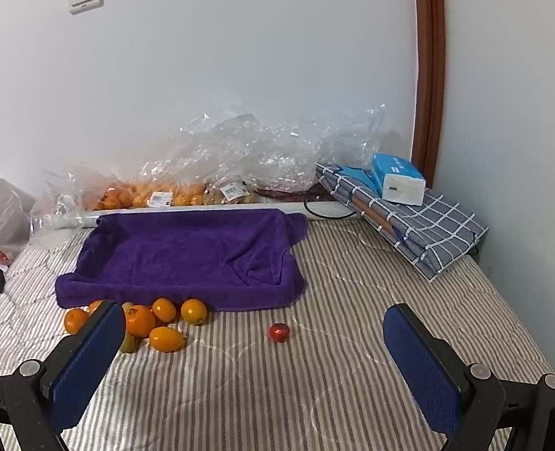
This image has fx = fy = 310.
What distance is the spot at pixel <460, 152> from the camera at? Roughly is fine. Tell me briefly. -> 599 mm or so.
What's the z-distance of the spot at pixel <159, 284> from the camera? Roughly is fine. Answer in a sentence. -> That's 431 mm.
Could you work out the distance between the spot at pixel <386, 207> and the spot at pixel <301, 390>? Roughly is fine. Answer in a sentence. -> I'd say 324 mm.
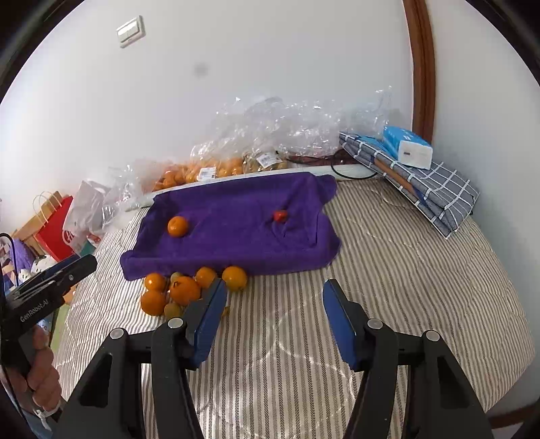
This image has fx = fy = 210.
What distance is the spot at pixel <118, 227> from the camera at? Roughly is fine. Tell me briefly. -> 448 mm or so.
What's the z-distance of the spot at pixel <236, 191> from the camera? Roughly is fine. Answer in a sentence. -> That's 428 mm.
Could you work out the distance between the spot at pixel <310, 278> and the spot at pixel <338, 108>? Roughly is fine. Answer in a sentence. -> I'd say 421 mm.
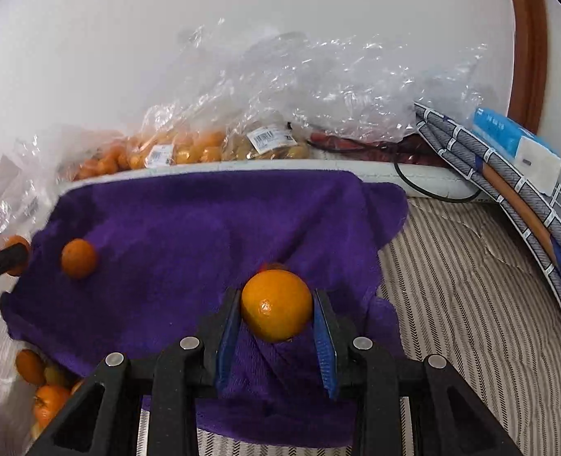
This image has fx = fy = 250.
What distance is the spot at pixel <159, 254> from the camera at? Roughly is fine. Tell me briefly. -> 208 mm or so.
What's the z-distance of the spot at pixel <109, 203> from the camera? Roughly is fine. Answer in a sentence. -> That's 260 mm.
Could you work out the distance between the spot at pixel <146, 53> and the spot at pixel <232, 278>? Roughly is fine. Answer in a sentence. -> I'd say 395 mm.
